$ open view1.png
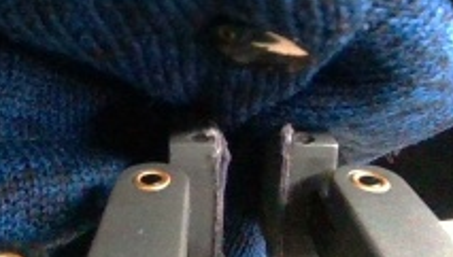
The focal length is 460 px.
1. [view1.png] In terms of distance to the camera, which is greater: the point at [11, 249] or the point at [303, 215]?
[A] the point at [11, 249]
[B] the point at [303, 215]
B
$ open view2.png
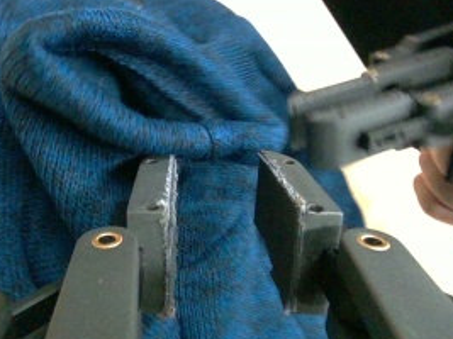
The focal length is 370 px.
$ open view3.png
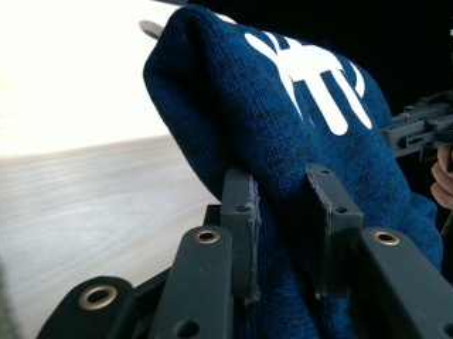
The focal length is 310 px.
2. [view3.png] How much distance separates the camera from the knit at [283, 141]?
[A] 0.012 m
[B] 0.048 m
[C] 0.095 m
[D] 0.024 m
C
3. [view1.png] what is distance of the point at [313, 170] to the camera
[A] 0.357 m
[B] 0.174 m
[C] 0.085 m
C
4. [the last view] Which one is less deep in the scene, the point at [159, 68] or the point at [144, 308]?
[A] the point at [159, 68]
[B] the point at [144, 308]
B
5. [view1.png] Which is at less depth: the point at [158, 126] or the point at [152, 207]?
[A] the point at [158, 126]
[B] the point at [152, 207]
B
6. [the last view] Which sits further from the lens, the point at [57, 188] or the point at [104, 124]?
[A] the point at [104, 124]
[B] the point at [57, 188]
A
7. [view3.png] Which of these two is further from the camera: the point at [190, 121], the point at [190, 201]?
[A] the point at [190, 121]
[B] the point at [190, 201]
B
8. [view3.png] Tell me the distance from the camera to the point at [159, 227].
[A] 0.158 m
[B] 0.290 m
B
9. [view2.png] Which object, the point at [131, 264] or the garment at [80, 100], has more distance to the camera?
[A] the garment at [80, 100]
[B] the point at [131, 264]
A
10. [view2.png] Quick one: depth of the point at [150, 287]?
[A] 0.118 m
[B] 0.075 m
B
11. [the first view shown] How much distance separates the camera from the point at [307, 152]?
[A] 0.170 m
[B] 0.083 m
B
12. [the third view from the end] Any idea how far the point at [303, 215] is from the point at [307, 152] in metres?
0.012 m
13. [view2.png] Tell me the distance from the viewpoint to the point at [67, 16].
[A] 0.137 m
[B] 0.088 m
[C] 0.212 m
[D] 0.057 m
B
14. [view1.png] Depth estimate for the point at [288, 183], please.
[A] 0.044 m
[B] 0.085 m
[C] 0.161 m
B
